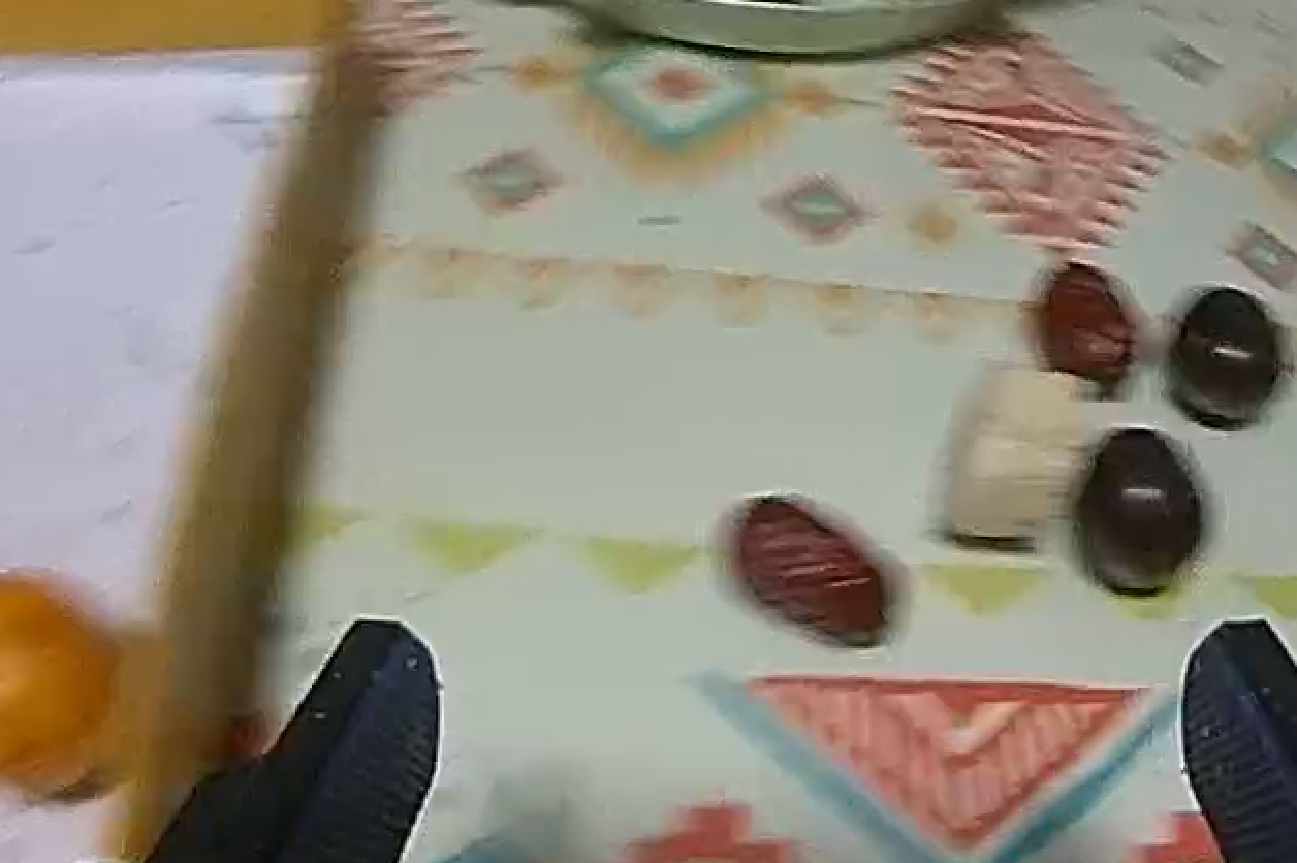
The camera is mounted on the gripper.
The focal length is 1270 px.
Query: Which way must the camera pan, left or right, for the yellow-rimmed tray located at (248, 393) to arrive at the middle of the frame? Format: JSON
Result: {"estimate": "left"}
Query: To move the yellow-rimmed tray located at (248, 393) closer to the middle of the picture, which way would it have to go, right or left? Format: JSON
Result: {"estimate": "right"}
